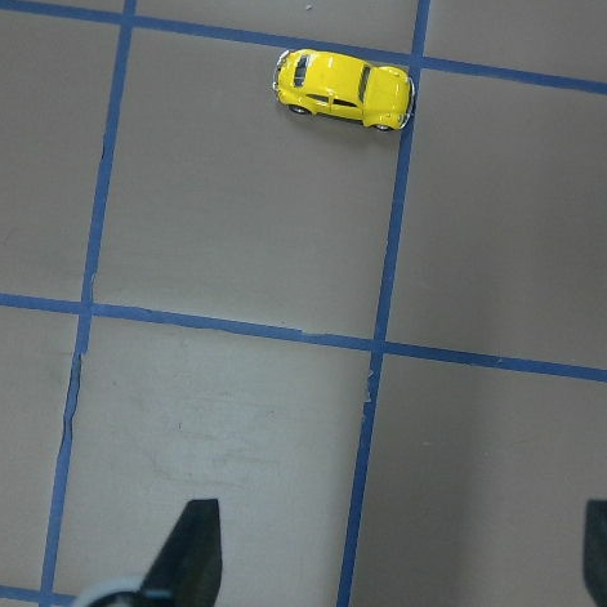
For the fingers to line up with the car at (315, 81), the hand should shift 4.3 centimeters left.
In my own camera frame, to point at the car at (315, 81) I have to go up.
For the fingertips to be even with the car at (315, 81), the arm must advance 31.9 centimeters.
